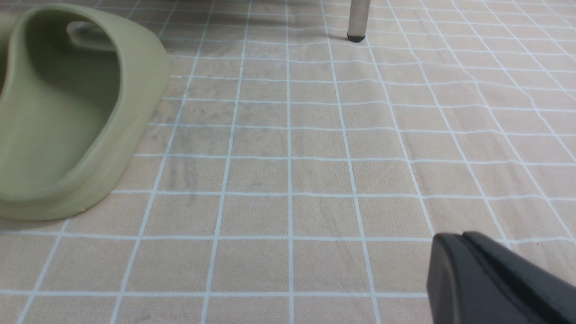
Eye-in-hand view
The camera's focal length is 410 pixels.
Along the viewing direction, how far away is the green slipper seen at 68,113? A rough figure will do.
13 inches.
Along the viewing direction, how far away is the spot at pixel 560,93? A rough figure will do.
16 inches.
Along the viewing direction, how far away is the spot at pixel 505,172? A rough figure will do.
13 inches.
